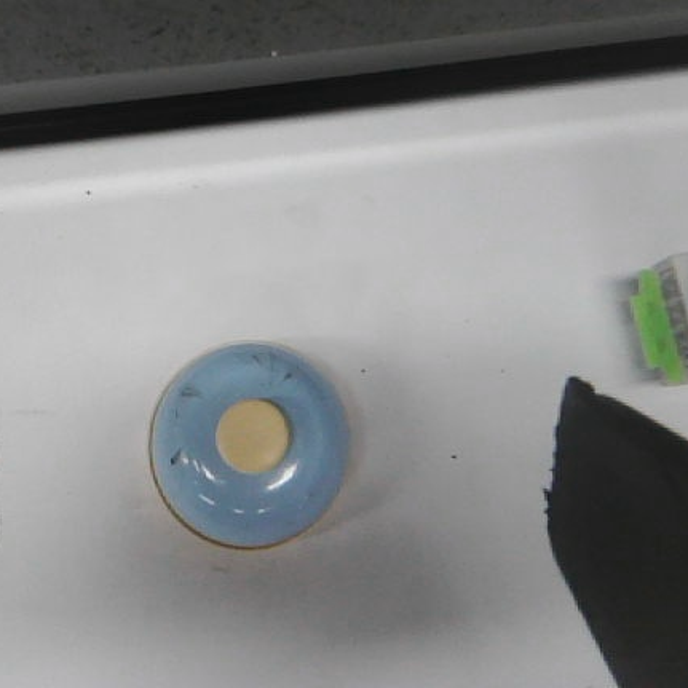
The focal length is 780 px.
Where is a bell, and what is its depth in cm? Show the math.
Location: (248, 444)
Edges: (177, 517), (320, 373)
Size in the image = √((320 − 177)² + (517 − 373)²) = 203 px
Real size ≈ 5.8 cm
Depth = focal length × real size / size in the image = 780 × 5.8 / 203 = 22.3 cm
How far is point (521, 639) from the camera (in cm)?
24.1
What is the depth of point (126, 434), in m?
0.253
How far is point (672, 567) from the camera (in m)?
0.075
